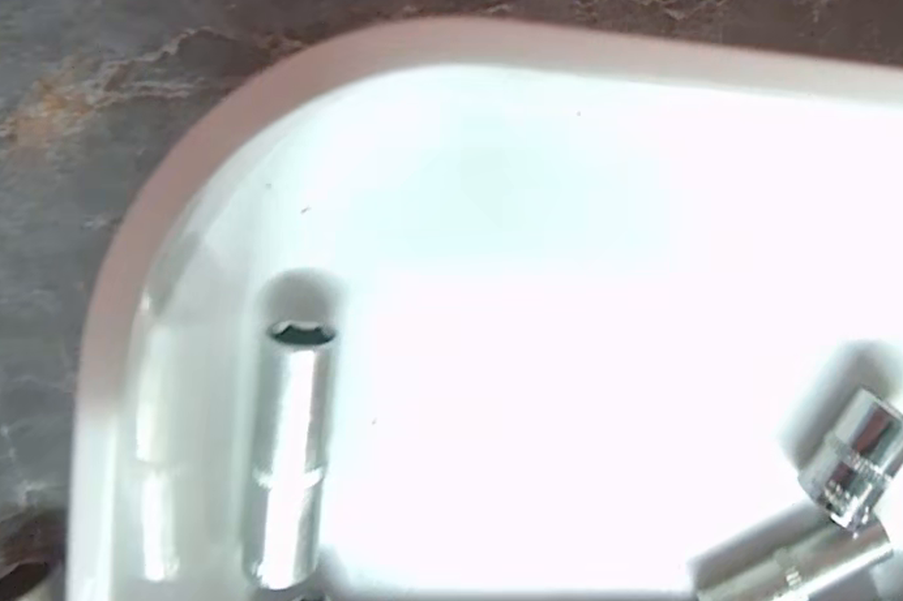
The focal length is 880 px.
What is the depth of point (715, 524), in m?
0.203
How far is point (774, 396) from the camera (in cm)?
20.0
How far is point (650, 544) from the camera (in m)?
0.201
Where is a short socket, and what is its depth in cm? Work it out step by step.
Pixel: (868, 442)
Edges: (823, 511), (892, 408)
Size in the image = sqrt((892 - 823)^2 + (511 - 408)^2) = 124 px
Actual size ≈ 2.6 cm
Distance = focal length * actual size / size in the image = 880 * 2.6 / 124 = 18.5 cm
